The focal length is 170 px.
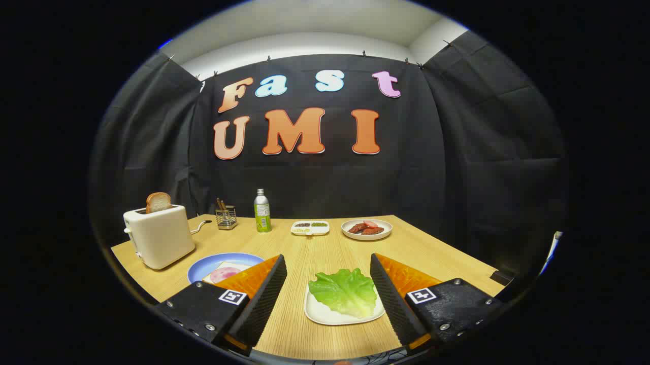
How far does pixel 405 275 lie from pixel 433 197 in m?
0.924

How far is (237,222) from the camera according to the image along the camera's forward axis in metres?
0.731

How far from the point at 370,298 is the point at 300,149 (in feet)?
2.838

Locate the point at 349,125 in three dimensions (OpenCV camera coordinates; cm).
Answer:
(11.4, -41.9, 88.0)

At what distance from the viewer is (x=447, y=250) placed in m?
0.388

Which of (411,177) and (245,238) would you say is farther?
(411,177)

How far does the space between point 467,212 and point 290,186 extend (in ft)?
3.409

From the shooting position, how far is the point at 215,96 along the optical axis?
890mm

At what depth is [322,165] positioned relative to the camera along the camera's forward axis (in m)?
0.917

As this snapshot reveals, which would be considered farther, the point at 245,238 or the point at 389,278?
the point at 245,238

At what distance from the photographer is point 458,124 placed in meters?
0.682

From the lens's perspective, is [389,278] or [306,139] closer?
[389,278]

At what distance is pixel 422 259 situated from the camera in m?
0.371

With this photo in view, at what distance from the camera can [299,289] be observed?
280mm

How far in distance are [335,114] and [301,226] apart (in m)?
0.719

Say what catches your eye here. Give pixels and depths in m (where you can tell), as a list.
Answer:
- small white tray (325,315)
- leafy greens (346,291): 0.230 m
- wooden table (325,248): 0.505 m
- green-labelled bottle (262,211): 0.630 m
- bread (229,267): 0.292 m
- wire holder (226,217)

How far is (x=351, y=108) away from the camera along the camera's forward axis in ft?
2.839

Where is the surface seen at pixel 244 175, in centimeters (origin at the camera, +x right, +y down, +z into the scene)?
(-53.5, -10.4, 94.3)
